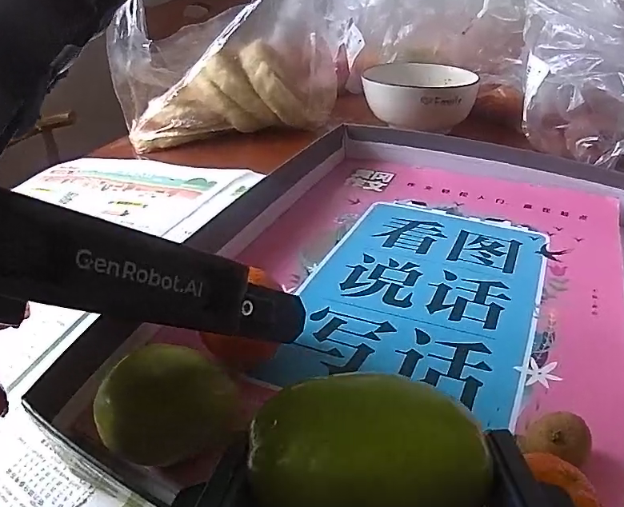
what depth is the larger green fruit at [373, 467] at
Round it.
It's roughly 9 centimetres from the lens.
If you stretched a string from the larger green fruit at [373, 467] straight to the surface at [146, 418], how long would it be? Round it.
Roughly 9 centimetres in a straight line.
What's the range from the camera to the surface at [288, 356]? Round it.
Roughly 21 centimetres.
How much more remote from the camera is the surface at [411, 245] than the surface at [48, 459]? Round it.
The surface at [411, 245] is 10 centimetres farther back.
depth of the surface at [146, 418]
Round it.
Maybe 14 centimetres.
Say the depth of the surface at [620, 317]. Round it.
Around 21 centimetres.
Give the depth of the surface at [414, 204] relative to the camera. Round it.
It's 32 centimetres away.
